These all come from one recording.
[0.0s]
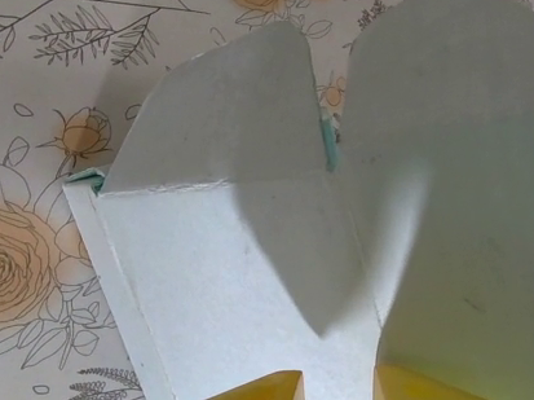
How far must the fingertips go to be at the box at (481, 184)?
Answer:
It's 1.8 inches.
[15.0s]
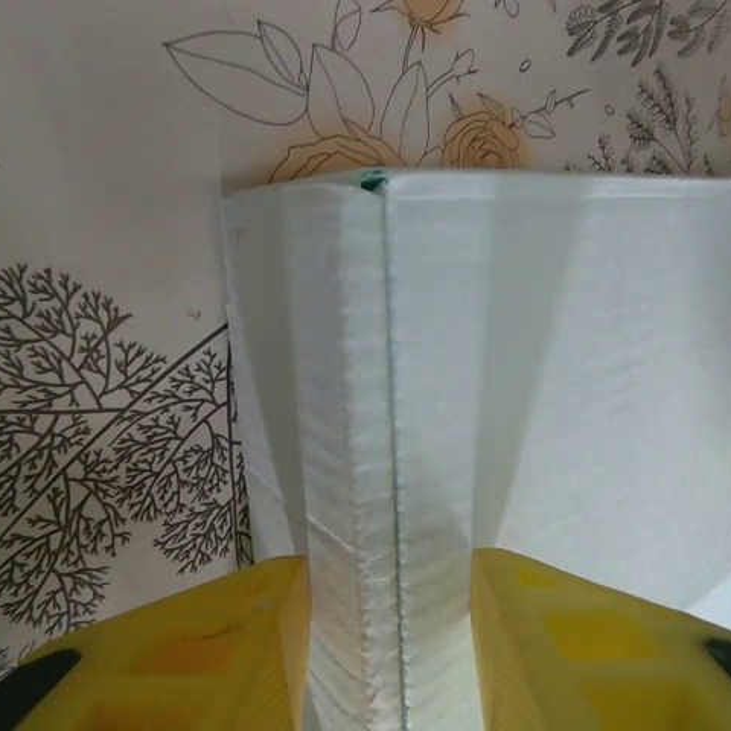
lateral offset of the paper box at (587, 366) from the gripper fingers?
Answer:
It comes to 1.4 inches to the right.
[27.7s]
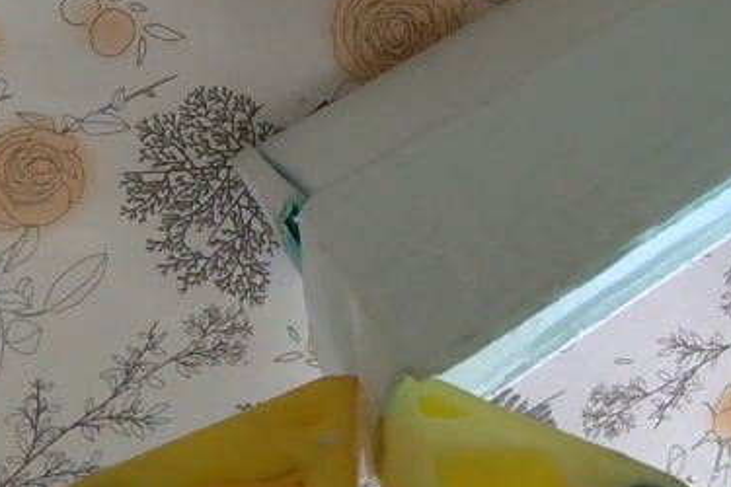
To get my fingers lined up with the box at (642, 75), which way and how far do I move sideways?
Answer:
Approximately 1.6 inches to the right.
